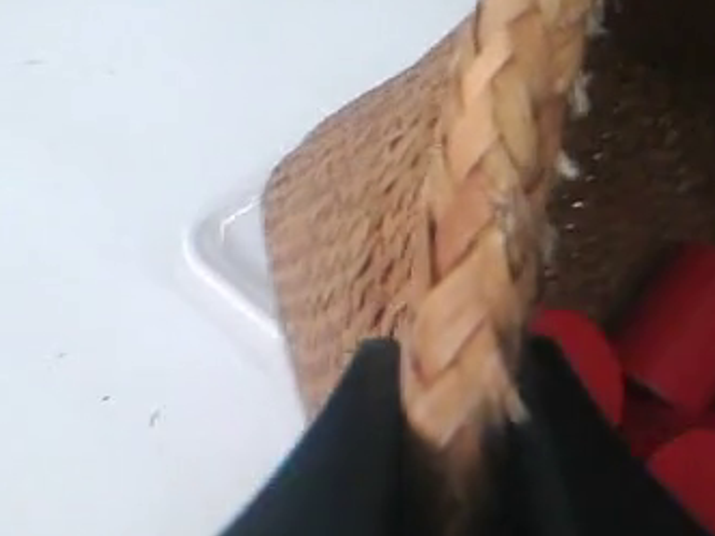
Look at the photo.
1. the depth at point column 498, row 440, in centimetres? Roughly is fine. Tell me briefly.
Point column 498, row 440 lies at roughly 10 cm from the camera.
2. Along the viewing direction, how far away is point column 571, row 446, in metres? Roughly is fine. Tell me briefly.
Measured from the camera, point column 571, row 446 is 0.09 m away.
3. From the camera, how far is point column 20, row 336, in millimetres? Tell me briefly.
Along the camera's viewing axis, point column 20, row 336 is 492 mm out.
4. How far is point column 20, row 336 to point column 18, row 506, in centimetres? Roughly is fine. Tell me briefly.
The distance separating point column 20, row 336 and point column 18, row 506 is roughly 8 cm.
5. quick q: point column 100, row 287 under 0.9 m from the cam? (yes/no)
Yes.
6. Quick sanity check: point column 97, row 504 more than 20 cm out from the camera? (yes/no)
Yes.
